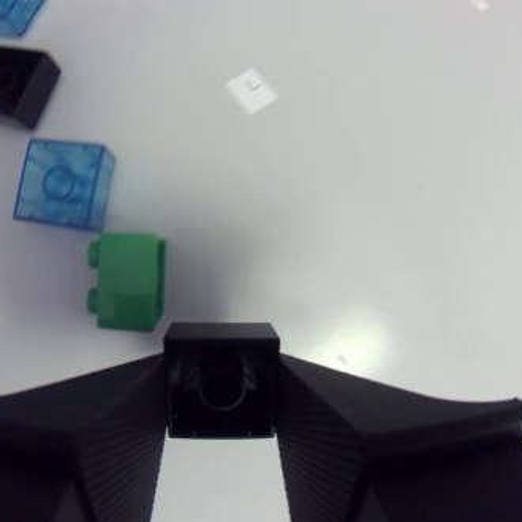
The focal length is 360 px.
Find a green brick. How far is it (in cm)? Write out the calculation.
Pixel: (125, 253)
Opposite edges: (124, 328), (127, 233)
Span in the image = √((127 − 124)² + (328 − 233)²) = 95 px
Actual span ≈ 3.0 cm
Distance from the camera = focal length × actual span / span in the image = 360 × 3.0 / 95 = 11.4 cm
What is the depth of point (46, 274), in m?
0.139
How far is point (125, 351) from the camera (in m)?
0.143
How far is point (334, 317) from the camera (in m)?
0.148
